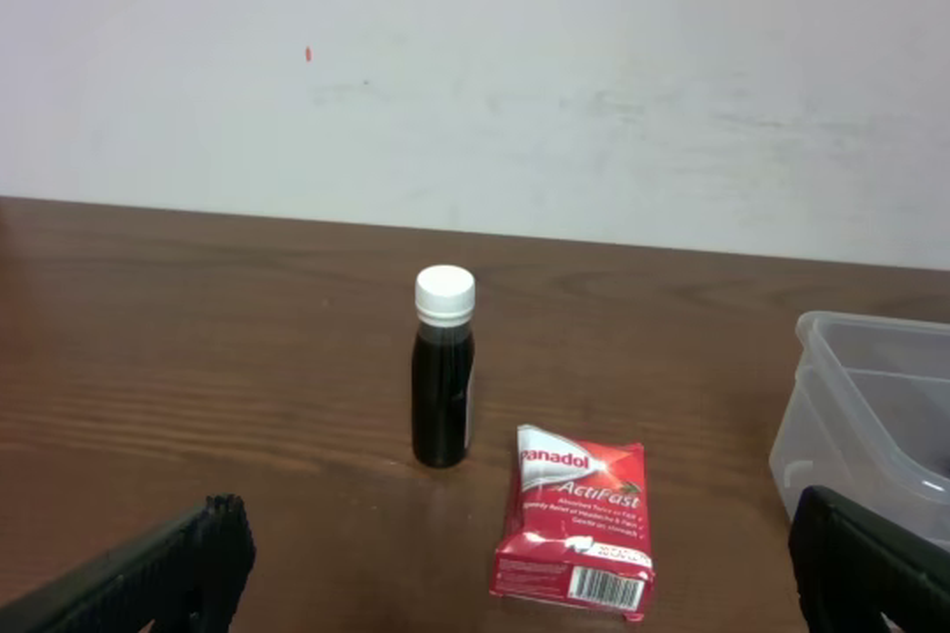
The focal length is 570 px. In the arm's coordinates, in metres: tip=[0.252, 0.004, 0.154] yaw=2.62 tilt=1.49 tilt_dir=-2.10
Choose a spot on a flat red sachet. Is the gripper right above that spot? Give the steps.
Flat red sachet: at (576, 517)
Spot straight below the gripper: below the picture
Error right in the picture ≈ 0.044 m
Error up in the picture ≈ 0.112 m
Picture right, in the arm's axes = (cos(yaw), sin(yaw)) = (cos(2.62), sin(2.62)) = (-0.867, 0.498)
Picture up, in the arm's axes = (-sin(yaw), cos(yaw)) = (-0.498, -0.867)
Move = error right · picture right + error up · picture up = 0.044 · (-0.867, 0.498) + 0.112 · (-0.498, -0.867) = (-0.094, -0.075) m
New position = tip + move = (0.252, 0.004) + (-0.094, -0.075) = (0.158, -0.071) m
Length of the move = √((-0.094)² + (-0.075)²) = 0.120 m
Lined up (within 0.02 m)? 0.120 ≥ 0.02, so no
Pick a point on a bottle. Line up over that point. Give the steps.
Bottle: at (442, 368)
Spot straight below the gripper: below the picture
Error right in the picture ≈ -0.024 m
Error up in the picture ≈ 0.173 m
Picture right, in the arm's axes = (cos(yaw), sin(yaw)) = (cos(2.62), sin(2.62)) = (-0.867, 0.498)
Picture up, in the arm's axes = (-sin(yaw), cos(yaw)) = (-0.498, -0.867)
Move = error right · picture right + error up · picture up = -0.024 · (-0.867, 0.498) + 0.173 · (-0.498, -0.867) = (-0.065, -0.162) m
New position = tip + move = (0.252, 0.004) + (-0.065, -0.162) = (0.187, -0.158) m
Length of the move = √((-0.065)² + (-0.162)²) = 0.175 m
Lined up to begin with (within 0.02 m)? 0.175 ≥ 0.02, so no
